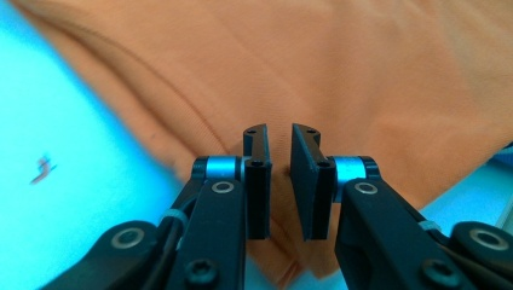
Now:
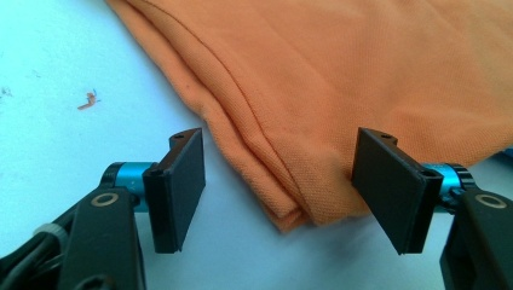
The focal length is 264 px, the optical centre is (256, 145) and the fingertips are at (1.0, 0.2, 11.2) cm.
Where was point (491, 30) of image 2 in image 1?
[464, 6]
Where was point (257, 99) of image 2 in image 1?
[234, 142]
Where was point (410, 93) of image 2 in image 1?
[389, 99]
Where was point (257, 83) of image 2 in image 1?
[230, 119]
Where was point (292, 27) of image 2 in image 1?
[258, 33]
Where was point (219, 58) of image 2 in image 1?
[183, 95]
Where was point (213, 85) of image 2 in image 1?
[183, 133]
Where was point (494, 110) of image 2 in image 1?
[471, 105]
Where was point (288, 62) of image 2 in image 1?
[260, 81]
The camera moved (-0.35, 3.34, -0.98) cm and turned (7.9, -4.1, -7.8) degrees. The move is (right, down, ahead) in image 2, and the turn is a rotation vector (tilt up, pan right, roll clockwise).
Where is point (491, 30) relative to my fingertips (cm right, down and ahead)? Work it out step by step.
Same point in image 1: (464, 6)
Lens distortion: small
Corrected for the turn = (464, 6) rotated by (-7.9, 4.1, 7.8) degrees = (499, 73)
Shift in y = 73 - 30 = 43 px
Pixels from centre = 73 - 145 = -72 px
Depth = (focal length * move down - pixels from centre * move ahead) / shift = (264 * 3.34 - (-72) * (-0.98)) / 43 = (881.76 - 70.56) / 43 = 811.2 / 43 = 18.9 cm
Right of the camera: about 17.0 cm
Down from the camera: about -8.3 cm
Offset = (right, down, depth) - fingertips = (17.0, -8.3, 18.9) - (1.0, 0.2, 11.2) = (16.0, -8.5, 7.7) cm
Would closing now pinch that exact spot? no
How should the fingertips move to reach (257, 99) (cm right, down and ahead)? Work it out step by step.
Same point in image 1: (234, 142)
Lens distortion: small
Corrected for the turn = (234, 142) rotated by (-7.9, 4.1, 7.8) degrees = (251, 177)
Shift in y = 177 - 99 = 78 px
Pixels from centre = 177 - 145 = 32 px
Depth = (focal length * move down - pixels from centre * move ahead) / shift = (264 * 3.34 - 32 * (-0.98)) / 78 = (881.76 - (-31.36)) / 78 = 913.12 / 78 = 11.7 cm
Right of the camera = (x - centre x) * depth / focal length = (257 - 256) * 11.7 / 264 = 0.0 cm
Down from the camera = (y - centre y) * depth / focal length = (99 - 145) * 11.7 / 264 = -2.0 cm
Offset = (right, down, depth) - fingertips = (0.0, -2.0, 11.7) - (1.0, 0.2, 11.2) = (-1.0, -2.2, 0.5) cm
Would closing now pinch that exact spot? no
